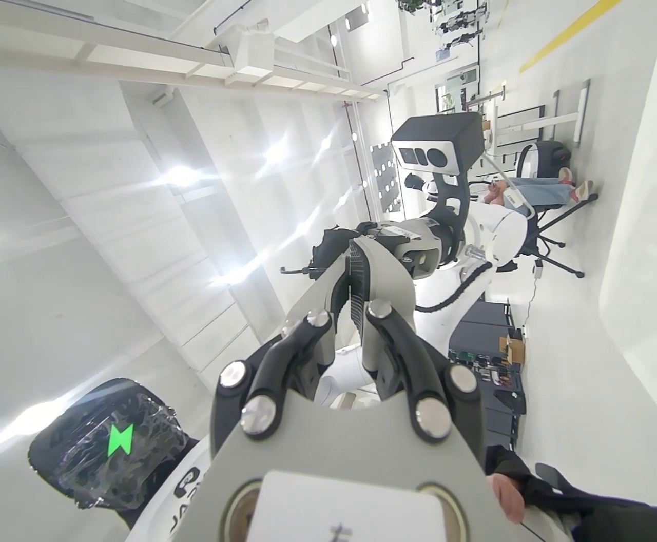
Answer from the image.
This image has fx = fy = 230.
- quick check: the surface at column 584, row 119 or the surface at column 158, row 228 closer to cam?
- The surface at column 584, row 119
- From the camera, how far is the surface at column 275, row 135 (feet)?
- 15.0 feet
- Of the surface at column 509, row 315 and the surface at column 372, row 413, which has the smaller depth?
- The surface at column 372, row 413
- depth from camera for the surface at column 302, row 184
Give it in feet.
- 16.3 feet
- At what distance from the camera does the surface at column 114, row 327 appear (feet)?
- 9.4 feet
